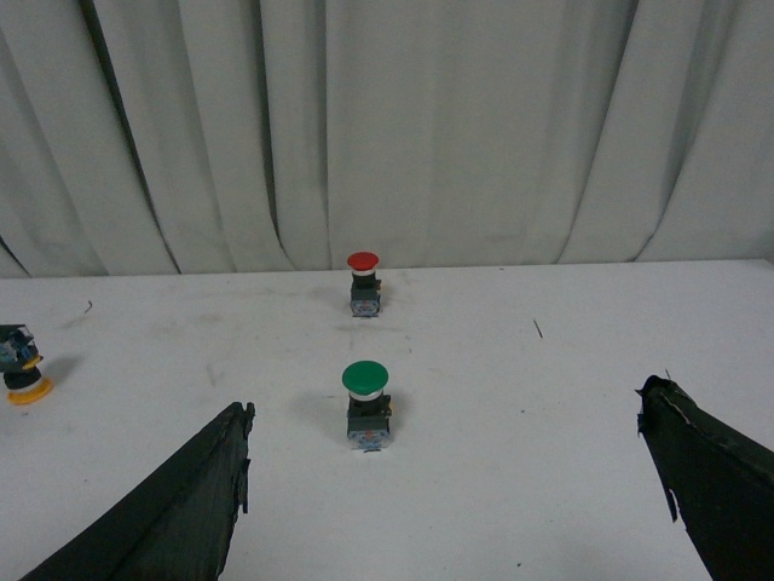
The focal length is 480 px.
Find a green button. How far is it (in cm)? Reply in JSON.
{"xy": [364, 378], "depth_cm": 39.1}
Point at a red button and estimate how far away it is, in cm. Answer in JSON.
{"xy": [360, 260], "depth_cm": 58.1}
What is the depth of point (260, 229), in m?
0.665
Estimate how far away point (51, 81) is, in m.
0.541
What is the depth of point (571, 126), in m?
0.590
